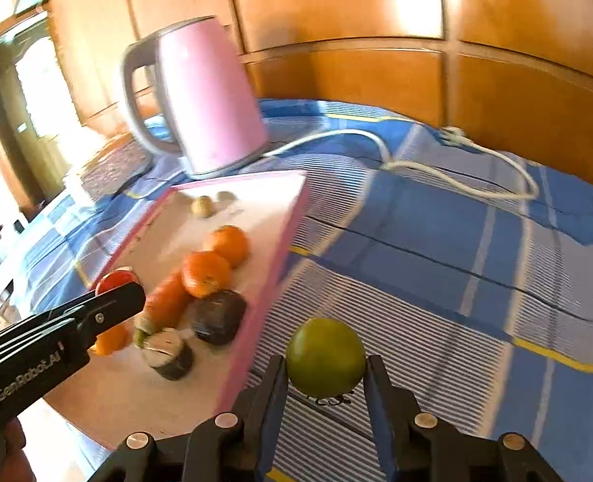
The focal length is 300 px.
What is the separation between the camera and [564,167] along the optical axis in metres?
0.299

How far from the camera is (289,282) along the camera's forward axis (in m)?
0.234

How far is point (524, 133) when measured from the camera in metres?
0.319

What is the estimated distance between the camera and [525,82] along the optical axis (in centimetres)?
27.5

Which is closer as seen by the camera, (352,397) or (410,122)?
(352,397)

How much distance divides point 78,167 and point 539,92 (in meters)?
0.762

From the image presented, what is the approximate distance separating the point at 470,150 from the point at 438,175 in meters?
0.138

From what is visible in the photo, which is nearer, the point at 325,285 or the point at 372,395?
the point at 372,395

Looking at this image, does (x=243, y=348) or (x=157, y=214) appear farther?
(x=157, y=214)

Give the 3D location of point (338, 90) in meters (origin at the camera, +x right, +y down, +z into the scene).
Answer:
(0.065, -0.258, 0.463)

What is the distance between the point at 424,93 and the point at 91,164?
0.578m

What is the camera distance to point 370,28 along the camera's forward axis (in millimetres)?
363

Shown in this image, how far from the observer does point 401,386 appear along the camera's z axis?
15.6 centimetres

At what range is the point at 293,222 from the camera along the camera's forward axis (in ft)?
0.867

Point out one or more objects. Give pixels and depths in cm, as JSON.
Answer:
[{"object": "tomato", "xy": [115, 280], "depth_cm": 15.6}, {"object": "green fruit", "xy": [326, 356], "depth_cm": 10.2}, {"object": "cloth", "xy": [526, 284], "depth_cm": 18.8}]

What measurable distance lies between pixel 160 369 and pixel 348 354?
0.135m

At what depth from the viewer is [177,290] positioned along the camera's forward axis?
0.222 meters

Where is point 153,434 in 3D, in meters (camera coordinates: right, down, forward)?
(-0.098, 0.121, 0.151)
